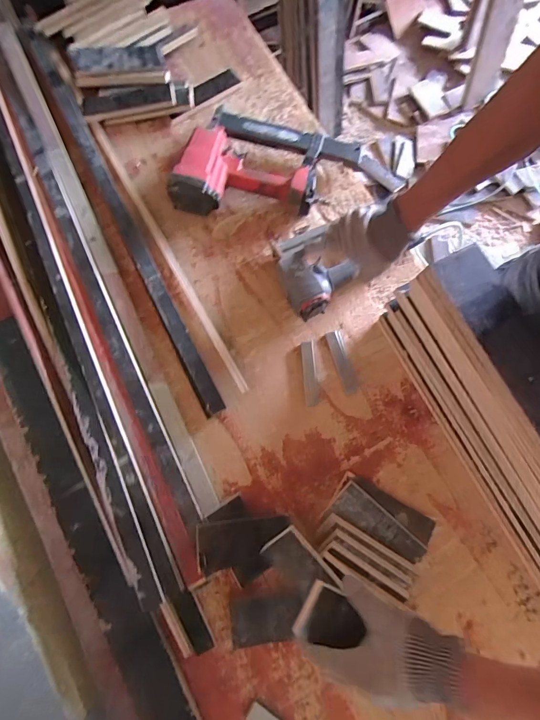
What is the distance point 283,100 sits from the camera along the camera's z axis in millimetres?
793

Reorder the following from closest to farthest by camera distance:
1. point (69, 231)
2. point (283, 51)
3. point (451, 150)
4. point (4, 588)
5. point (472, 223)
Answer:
point (451, 150)
point (4, 588)
point (69, 231)
point (283, 51)
point (472, 223)

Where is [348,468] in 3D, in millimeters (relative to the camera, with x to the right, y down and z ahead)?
(132, 181, 600)

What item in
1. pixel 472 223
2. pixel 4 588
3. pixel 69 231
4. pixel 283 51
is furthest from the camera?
pixel 472 223

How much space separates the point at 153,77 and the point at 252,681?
109.7 centimetres

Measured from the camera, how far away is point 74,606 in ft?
1.781

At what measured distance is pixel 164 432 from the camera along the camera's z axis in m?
0.580

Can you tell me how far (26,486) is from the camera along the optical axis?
0.566 meters

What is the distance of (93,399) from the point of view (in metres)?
0.575

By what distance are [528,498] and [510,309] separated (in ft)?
0.866

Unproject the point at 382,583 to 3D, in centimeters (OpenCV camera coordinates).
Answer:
(16.2, 32.1, 51.4)

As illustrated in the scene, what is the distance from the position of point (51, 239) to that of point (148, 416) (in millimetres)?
369

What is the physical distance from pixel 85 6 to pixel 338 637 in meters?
1.183

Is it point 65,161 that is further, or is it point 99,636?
point 65,161

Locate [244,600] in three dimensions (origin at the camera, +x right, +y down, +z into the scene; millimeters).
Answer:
(-38, 362, 539)

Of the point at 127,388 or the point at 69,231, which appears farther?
the point at 69,231

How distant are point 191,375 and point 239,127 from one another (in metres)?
0.509

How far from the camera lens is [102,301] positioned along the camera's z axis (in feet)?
2.041

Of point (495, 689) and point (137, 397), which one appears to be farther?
point (137, 397)

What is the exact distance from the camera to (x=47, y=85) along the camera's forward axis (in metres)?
0.729

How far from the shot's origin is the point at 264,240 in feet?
2.287

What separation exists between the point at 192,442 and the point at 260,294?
0.943 ft

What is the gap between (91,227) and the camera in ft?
2.165
